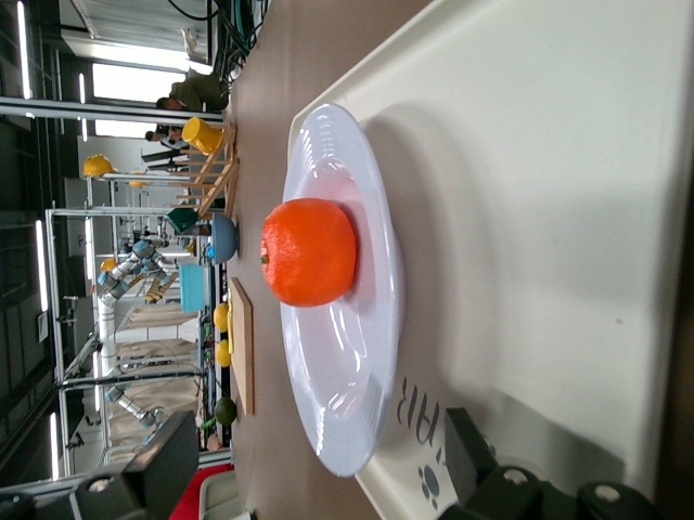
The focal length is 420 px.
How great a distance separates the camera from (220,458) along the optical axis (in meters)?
1.515

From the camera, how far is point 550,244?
0.138 m

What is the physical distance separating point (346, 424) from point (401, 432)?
33 millimetres

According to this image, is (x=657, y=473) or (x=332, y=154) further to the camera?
(x=332, y=154)

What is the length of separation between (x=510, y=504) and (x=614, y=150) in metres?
0.096

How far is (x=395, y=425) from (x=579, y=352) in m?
0.148

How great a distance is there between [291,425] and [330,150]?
396mm

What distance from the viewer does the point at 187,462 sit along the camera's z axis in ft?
0.454

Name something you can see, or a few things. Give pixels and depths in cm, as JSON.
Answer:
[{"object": "plate", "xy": [347, 359], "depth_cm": 30.5}]

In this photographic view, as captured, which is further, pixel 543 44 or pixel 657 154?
pixel 543 44

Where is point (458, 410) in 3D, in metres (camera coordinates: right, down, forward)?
(0.037, 0.051, 0.143)

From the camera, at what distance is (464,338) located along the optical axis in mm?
184

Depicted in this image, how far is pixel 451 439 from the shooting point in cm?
13.6

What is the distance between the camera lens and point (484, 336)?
172 millimetres

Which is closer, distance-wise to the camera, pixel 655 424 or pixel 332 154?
pixel 655 424

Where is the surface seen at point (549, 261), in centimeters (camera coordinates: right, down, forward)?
(6.6, 0.0, 13.9)

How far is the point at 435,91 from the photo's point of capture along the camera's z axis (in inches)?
7.85

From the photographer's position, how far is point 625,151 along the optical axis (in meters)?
0.112
